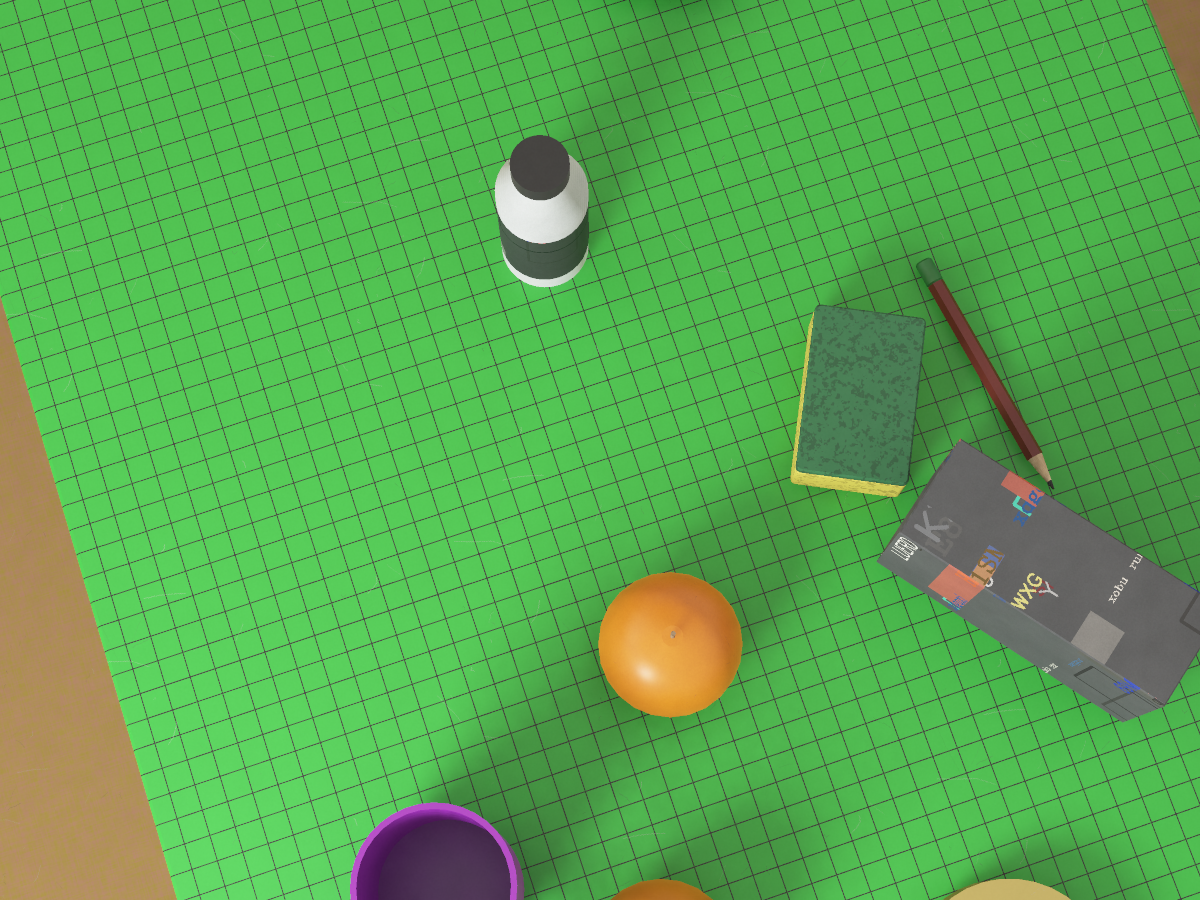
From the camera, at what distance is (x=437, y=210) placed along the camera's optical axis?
4.075ft

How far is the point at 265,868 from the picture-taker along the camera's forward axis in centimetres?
116.6

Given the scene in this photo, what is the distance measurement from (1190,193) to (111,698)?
1034mm

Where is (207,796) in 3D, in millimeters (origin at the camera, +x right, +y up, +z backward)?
(-207, -183, -1173)

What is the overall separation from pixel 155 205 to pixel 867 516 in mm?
432

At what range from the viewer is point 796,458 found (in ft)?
3.87

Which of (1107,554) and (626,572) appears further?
(626,572)

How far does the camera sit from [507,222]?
1144mm

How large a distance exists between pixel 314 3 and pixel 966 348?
41.8 centimetres

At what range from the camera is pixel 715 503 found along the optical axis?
120.7cm

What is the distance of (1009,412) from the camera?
3.967 ft

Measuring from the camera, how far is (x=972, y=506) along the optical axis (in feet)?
3.66

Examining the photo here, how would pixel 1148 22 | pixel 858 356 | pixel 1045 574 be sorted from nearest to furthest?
pixel 1045 574
pixel 858 356
pixel 1148 22

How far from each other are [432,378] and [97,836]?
793 mm

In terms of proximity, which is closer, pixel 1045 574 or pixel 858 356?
pixel 1045 574

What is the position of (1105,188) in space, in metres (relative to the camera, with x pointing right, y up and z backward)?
(0.284, 0.147, -1.246)

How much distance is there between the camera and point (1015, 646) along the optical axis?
117.7 cm
